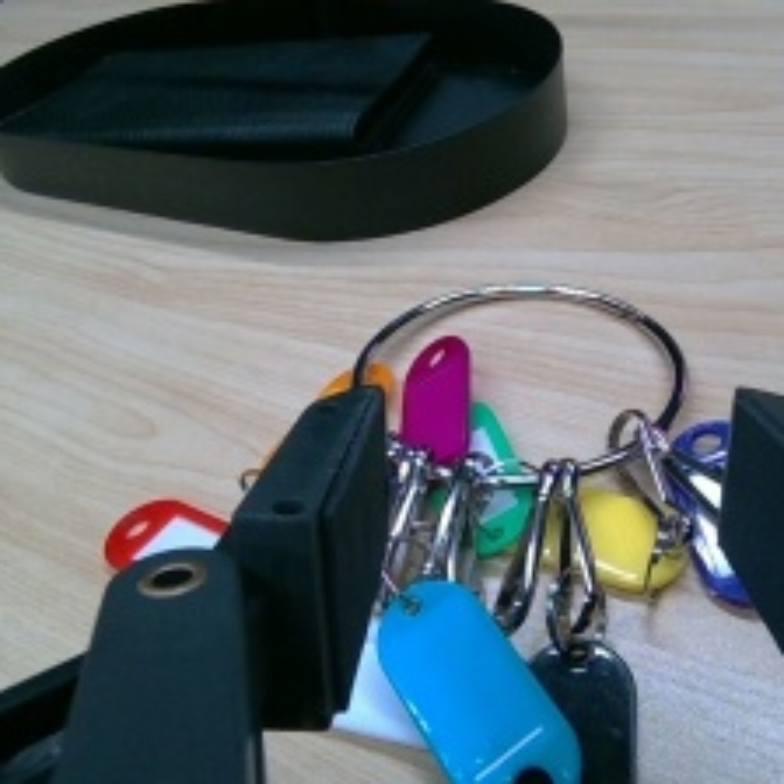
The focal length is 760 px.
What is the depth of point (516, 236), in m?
0.257
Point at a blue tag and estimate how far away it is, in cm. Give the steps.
Location: (488, 719)
Opposite edges: (429, 739), (528, 673)
Span in pixels = sqrt((528 - 429)^2 + (739 - 673)^2) = 119 px
Real span: about 2.0 cm
Distance from the camera = focal length * real span / span in pixels = 760 * 2.0 / 119 = 12.8 cm
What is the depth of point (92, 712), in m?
0.053
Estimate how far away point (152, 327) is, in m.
0.248
